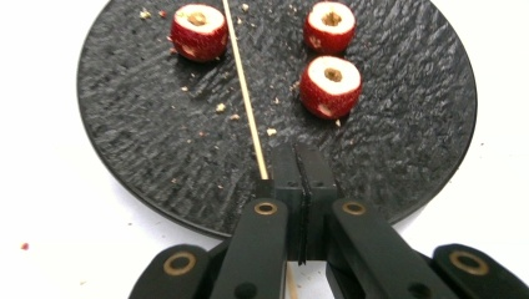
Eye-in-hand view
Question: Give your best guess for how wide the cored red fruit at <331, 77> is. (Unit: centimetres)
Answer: 2.9

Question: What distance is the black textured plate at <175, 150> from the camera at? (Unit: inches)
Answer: 4.9

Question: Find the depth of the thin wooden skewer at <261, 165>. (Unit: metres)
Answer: 0.126

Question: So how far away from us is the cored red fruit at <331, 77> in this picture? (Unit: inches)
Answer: 5.4

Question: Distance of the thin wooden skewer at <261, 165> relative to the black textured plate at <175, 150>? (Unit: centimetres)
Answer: 4.0

